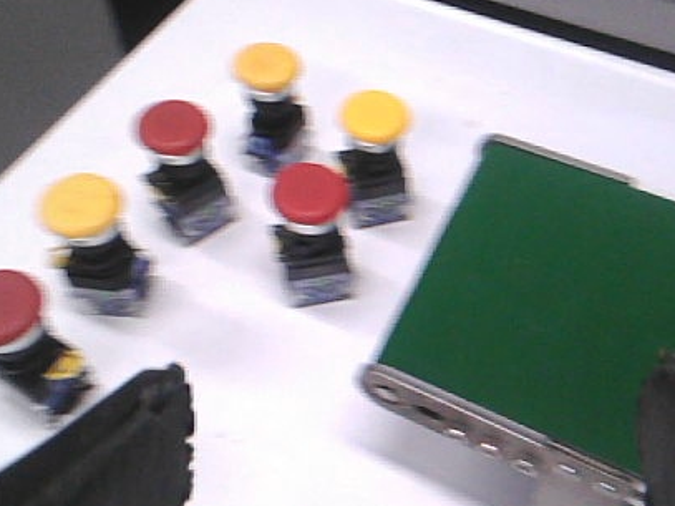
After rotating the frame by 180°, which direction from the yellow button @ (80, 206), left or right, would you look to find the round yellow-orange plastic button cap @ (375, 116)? left
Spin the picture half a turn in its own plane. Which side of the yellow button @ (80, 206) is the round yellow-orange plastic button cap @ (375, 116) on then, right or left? left
